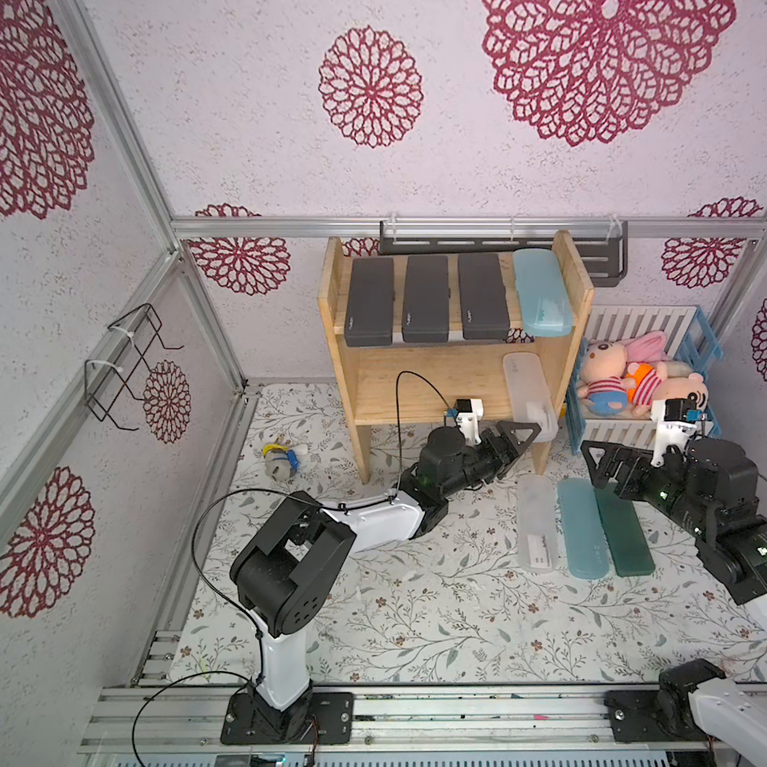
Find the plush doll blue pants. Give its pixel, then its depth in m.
(604, 391), 1.067 m
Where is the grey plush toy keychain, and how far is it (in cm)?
(282, 463), 101.8 cm
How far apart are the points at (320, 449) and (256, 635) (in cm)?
60.2
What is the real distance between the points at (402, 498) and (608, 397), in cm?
59.5
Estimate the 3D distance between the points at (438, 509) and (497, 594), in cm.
27.6
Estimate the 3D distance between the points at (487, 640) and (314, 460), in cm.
53.8
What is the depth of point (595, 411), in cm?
109.6
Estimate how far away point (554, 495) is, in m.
1.023
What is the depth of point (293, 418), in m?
1.168
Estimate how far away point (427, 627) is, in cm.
85.0
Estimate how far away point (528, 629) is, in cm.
84.9
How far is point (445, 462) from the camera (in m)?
0.689
